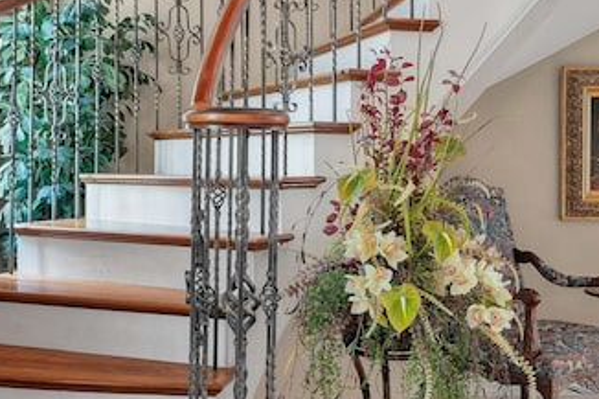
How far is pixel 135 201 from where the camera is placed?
3.47 metres

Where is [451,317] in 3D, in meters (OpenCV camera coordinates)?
(0.41, 0.32, 2.49)

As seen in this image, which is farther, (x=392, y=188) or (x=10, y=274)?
(x=10, y=274)

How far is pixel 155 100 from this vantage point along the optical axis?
4.76m

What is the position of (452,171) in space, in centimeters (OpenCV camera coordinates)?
(84, -15, 499)

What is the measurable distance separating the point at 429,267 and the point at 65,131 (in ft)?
6.94

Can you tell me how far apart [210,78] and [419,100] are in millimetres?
612

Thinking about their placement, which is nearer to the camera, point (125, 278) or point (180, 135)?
point (125, 278)

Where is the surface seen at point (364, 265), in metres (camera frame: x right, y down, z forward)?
(0.17, 0.18, 2.40)

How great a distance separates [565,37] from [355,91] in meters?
1.72

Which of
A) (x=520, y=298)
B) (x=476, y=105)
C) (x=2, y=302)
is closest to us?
(x=2, y=302)

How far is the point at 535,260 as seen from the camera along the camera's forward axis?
470 centimetres

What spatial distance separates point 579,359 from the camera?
400cm

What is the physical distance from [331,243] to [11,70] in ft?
5.42

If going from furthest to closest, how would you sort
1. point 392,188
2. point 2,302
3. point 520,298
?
point 520,298
point 2,302
point 392,188

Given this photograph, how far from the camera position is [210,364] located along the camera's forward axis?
8.72 feet

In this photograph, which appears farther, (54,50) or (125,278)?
(54,50)

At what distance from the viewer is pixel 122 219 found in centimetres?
353

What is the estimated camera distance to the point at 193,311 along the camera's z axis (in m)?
2.17

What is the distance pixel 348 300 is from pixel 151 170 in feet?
8.46

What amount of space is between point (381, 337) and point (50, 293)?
1092 millimetres

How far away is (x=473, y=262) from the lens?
2.46m

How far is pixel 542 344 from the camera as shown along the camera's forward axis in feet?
13.4
